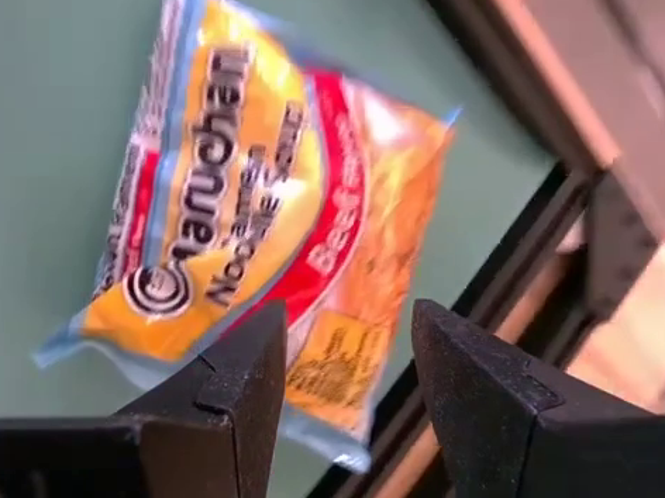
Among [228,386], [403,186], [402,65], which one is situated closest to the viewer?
[228,386]

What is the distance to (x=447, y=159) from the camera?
0.217 metres

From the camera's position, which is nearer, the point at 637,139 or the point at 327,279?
the point at 327,279

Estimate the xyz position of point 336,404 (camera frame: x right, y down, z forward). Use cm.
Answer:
(0.1, 5.7, 16.9)

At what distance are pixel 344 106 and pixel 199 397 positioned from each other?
0.402ft

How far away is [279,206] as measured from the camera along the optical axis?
151 mm

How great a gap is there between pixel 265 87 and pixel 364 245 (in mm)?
63

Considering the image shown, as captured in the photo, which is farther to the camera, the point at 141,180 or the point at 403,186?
the point at 403,186

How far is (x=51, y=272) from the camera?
15.8 centimetres

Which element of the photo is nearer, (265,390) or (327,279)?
(265,390)

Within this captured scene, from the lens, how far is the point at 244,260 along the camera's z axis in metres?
0.149

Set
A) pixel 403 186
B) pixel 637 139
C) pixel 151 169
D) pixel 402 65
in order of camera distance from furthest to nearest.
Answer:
pixel 637 139
pixel 402 65
pixel 403 186
pixel 151 169

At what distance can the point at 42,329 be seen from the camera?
0.520 ft

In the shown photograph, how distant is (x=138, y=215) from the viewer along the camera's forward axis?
147 millimetres

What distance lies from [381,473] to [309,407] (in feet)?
0.239

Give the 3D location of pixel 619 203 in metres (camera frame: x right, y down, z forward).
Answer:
(0.155, -0.025, 0.252)

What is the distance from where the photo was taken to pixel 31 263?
0.509 feet

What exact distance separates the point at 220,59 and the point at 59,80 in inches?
2.27

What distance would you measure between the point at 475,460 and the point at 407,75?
0.563 ft

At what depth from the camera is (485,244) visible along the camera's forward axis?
9.06 inches

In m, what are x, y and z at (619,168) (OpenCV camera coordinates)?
(0.154, -0.044, 0.251)

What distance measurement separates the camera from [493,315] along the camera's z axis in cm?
23.1

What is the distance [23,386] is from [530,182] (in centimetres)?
24.0
